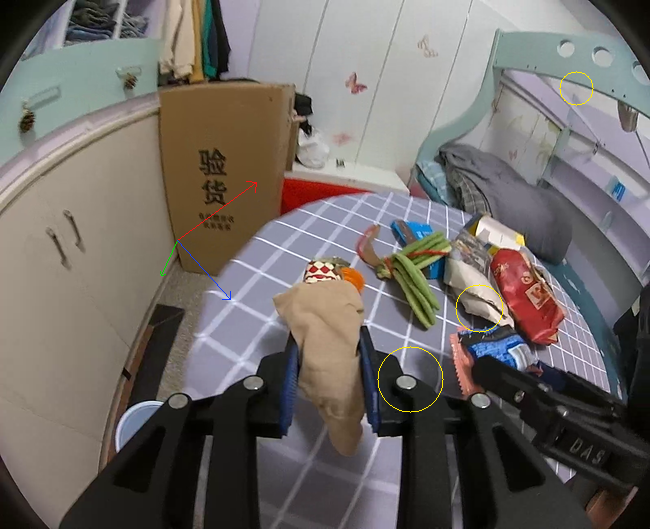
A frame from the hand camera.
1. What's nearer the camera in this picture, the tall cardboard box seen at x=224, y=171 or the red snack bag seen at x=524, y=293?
The red snack bag
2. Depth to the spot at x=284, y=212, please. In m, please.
1.293m
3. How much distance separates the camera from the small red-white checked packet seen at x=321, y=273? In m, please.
0.134m
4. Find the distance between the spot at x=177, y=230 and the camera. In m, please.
0.919m
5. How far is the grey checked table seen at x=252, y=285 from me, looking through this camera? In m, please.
0.197m
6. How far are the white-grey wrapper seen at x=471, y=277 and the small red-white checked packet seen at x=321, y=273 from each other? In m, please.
0.164m
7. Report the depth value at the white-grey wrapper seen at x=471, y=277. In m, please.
0.214m
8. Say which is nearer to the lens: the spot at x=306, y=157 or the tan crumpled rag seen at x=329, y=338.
The tan crumpled rag seen at x=329, y=338
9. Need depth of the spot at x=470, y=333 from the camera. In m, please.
0.146m
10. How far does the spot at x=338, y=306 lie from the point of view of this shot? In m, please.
0.113m
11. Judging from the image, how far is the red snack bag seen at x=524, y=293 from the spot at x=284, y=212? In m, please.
1.220m
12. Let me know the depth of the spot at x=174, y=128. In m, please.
0.625m
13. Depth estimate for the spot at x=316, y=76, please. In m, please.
1.070m
